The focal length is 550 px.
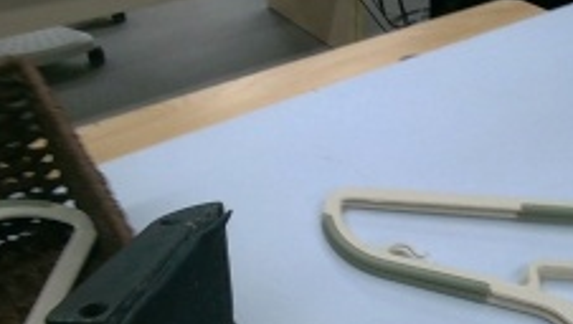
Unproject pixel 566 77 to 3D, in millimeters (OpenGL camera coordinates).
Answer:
(277, 86, -514)

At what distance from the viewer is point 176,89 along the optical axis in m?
1.775

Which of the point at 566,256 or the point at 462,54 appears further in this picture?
the point at 462,54

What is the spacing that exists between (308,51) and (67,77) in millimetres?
760

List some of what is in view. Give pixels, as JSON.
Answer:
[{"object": "stowed hanger", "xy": [1, 229]}]

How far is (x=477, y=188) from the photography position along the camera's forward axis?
0.391 metres

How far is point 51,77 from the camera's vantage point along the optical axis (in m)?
1.886

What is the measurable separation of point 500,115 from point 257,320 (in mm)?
288

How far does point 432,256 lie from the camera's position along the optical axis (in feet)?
1.113

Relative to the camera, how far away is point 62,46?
1.812 meters

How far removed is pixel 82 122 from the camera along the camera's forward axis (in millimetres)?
1661

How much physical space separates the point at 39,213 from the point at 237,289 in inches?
4.99

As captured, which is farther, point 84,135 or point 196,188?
point 84,135

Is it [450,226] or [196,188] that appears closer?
[450,226]

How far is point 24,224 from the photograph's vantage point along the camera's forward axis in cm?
37.2

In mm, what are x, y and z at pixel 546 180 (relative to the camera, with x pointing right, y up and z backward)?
(196, -14, -391)

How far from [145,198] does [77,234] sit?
6.4 cm

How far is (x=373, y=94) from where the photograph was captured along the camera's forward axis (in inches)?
19.94
